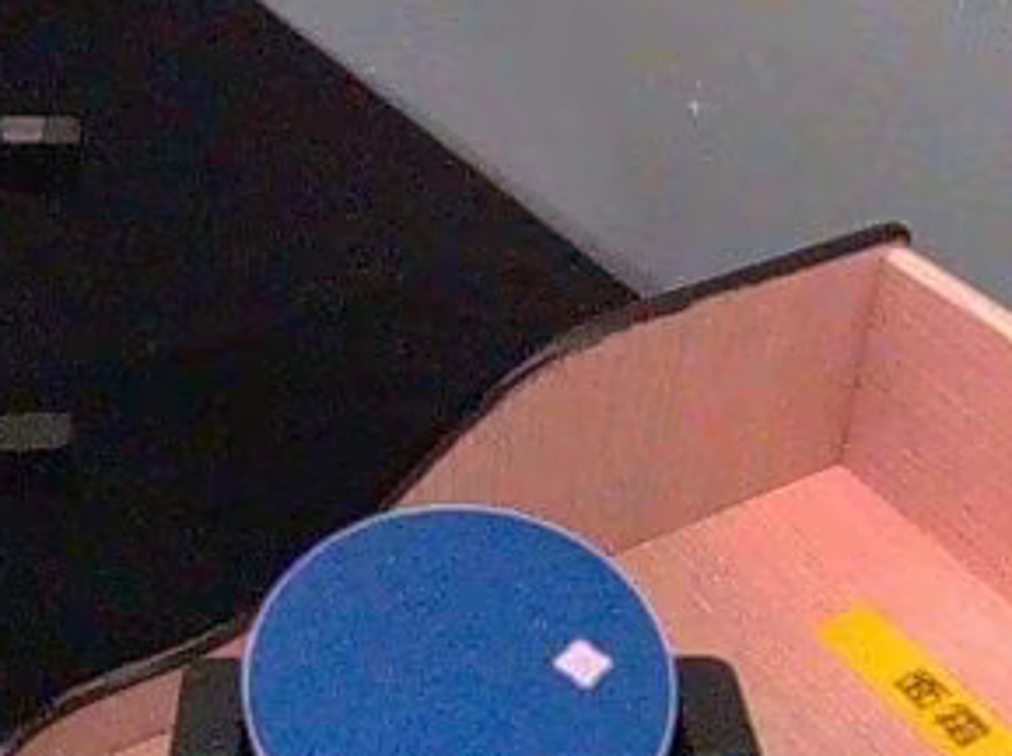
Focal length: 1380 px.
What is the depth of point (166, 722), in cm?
23.7
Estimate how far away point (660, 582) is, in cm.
26.6
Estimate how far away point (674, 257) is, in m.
0.491
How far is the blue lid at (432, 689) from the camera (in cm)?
14.8
